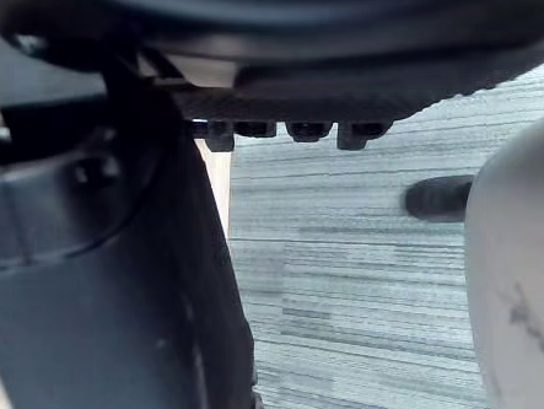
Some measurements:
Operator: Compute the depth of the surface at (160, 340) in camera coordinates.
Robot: Approx. 2.3 inches
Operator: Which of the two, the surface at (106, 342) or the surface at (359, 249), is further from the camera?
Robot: The surface at (359, 249)
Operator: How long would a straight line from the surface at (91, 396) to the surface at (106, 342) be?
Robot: Approx. 0.5 inches
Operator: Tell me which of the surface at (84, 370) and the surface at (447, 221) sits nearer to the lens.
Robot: The surface at (84, 370)
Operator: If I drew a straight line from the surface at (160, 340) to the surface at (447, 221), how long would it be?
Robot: Approx. 23.5 inches
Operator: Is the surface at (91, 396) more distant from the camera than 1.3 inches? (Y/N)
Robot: Y
